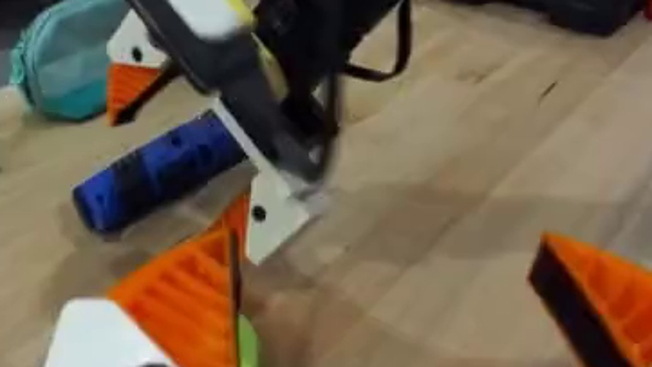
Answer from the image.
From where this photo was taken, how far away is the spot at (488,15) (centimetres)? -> About 85.3 cm
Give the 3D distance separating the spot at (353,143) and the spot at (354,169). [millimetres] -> About 40 mm
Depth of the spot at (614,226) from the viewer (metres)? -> About 0.505 m
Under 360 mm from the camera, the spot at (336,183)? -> No
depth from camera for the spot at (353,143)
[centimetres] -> About 58.1 cm
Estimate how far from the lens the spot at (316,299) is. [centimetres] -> About 41.9 cm
